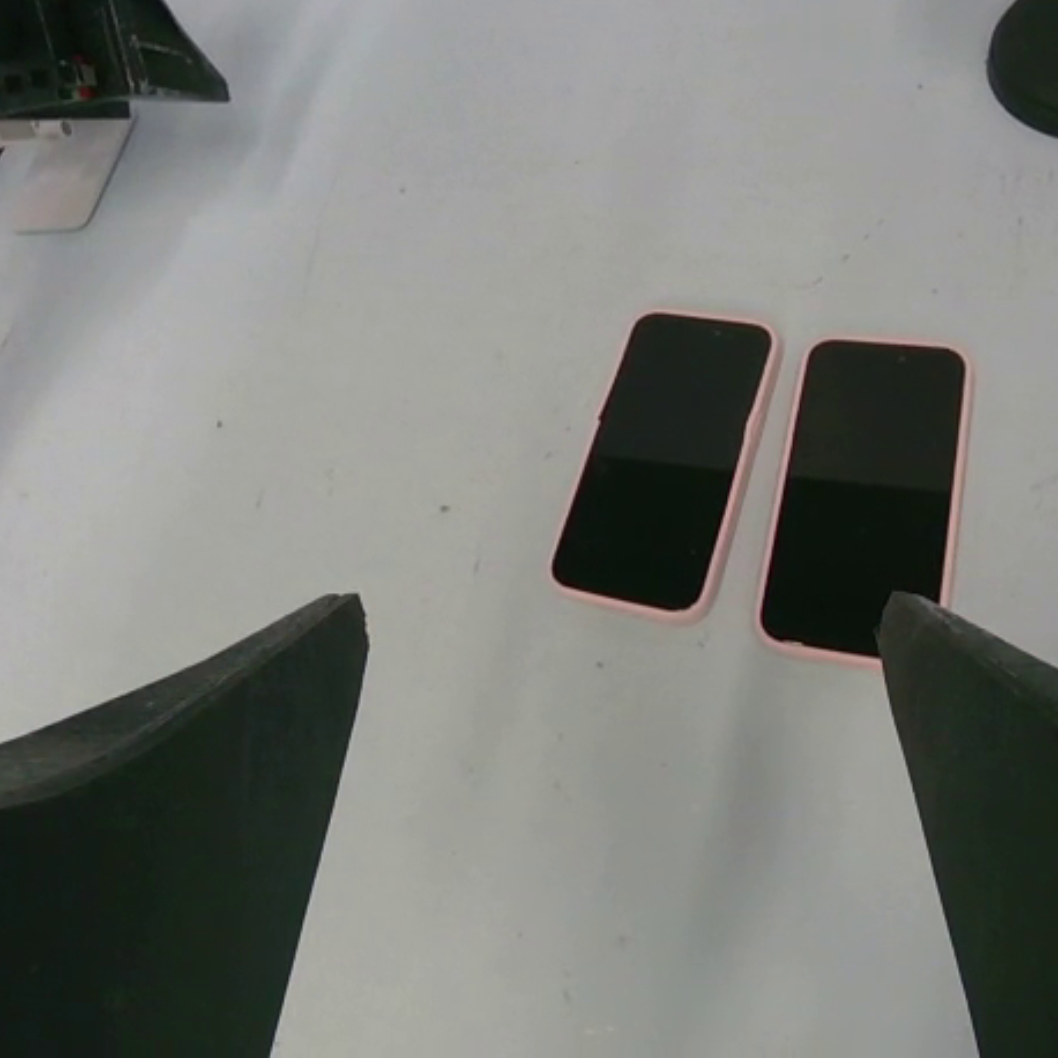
Operator: In the image, should the phone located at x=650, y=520 move up or down to reach the pink case located at x=772, y=359?
Robot: up
Operator: Looking at this image, is the phone narrow enough for a gripper whose fingers open to 6.6 inches? Reply YES or NO.
Robot: YES
Operator: Move the pink case located at x=772, y=359, not the camera: which way, horizontally, gets it centred in the image?
Robot: left
